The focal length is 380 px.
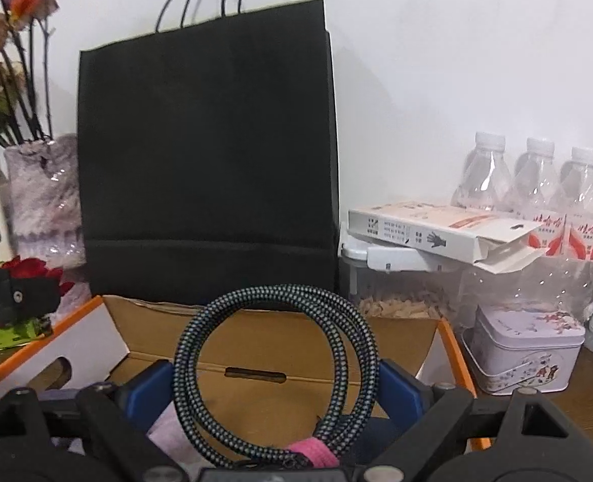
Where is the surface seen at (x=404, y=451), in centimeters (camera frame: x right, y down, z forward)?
(2.1, 3.9, 6.2)

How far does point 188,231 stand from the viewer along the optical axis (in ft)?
1.054

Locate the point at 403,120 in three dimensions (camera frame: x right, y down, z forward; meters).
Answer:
(0.113, -0.128, 0.372)

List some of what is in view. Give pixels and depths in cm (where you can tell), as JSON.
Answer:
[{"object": "coiled braided cable", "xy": [193, 367]}, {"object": "rose", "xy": [31, 268]}, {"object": "tin", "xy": [526, 357], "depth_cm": 27.1}]

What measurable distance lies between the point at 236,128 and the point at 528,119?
12.26 inches

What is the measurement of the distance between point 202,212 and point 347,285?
5.45 inches

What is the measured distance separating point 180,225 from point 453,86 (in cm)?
31.1

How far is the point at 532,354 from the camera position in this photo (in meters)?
0.270

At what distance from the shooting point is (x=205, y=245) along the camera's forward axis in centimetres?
32.0

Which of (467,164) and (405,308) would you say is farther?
(467,164)

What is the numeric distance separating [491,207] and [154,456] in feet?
1.231

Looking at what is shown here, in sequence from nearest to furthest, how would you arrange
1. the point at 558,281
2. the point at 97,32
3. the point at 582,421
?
the point at 582,421, the point at 558,281, the point at 97,32

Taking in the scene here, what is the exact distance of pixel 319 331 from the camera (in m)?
0.308

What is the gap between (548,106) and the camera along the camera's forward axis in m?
0.333

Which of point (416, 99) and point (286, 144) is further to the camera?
point (416, 99)

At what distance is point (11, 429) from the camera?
0.203 ft

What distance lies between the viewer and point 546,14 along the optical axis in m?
0.301

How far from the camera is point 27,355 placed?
0.234 metres
